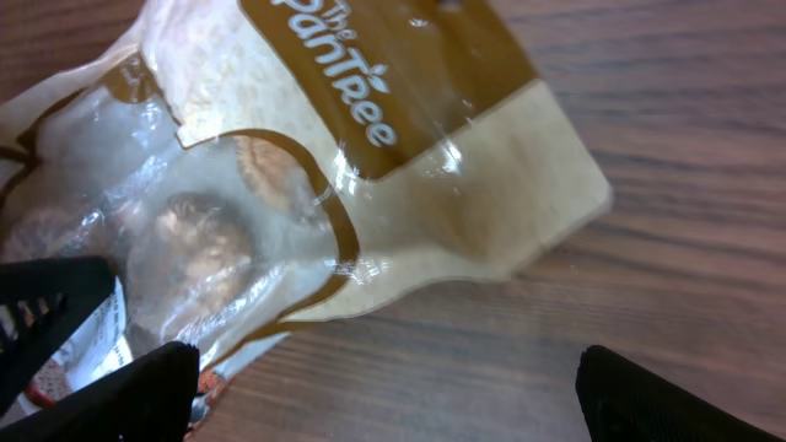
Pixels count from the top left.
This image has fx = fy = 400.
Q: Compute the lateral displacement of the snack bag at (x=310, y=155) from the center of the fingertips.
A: 27 millimetres left
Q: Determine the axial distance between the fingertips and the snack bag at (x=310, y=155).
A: about 62 millimetres
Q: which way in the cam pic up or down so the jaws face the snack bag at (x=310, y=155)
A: up
